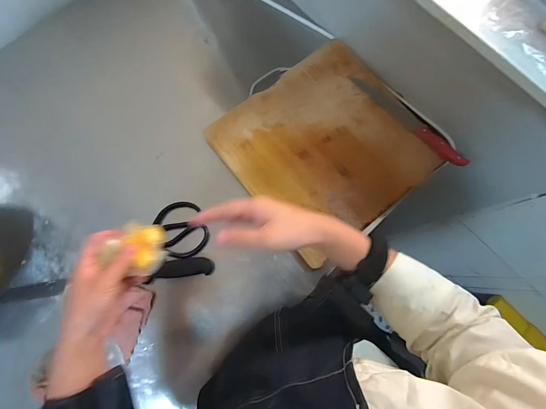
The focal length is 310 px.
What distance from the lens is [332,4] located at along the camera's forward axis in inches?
24.19

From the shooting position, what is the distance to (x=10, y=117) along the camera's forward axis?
0.754 metres

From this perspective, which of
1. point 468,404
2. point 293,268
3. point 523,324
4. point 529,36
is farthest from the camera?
point 523,324

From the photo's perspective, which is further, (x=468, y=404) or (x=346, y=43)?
(x=346, y=43)

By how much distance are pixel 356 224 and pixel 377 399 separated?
0.363 metres

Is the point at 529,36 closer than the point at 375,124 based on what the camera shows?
Yes

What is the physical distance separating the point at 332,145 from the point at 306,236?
0.312 m

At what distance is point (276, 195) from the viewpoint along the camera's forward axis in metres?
0.577

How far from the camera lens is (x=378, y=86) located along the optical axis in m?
0.630

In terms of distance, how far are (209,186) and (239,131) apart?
59.2cm

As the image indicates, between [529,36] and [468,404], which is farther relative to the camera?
[529,36]

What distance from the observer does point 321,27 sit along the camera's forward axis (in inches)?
26.66

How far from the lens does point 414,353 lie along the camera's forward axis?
0.362 metres

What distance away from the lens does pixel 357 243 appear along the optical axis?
346 mm

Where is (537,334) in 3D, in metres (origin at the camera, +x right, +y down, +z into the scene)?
(0.715, 0.352, 0.832)

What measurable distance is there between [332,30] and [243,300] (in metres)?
0.587

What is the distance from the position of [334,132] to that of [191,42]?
61.9 cm

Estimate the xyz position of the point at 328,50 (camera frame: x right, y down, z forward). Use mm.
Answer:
(119, -328, 657)

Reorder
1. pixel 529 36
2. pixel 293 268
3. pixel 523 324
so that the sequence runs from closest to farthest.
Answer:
1. pixel 529 36
2. pixel 293 268
3. pixel 523 324

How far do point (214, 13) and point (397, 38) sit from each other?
590 mm

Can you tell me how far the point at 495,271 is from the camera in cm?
82.8

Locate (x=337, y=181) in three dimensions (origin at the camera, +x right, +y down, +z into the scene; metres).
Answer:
(0.123, -0.045, 0.586)

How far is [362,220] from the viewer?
1.882 ft
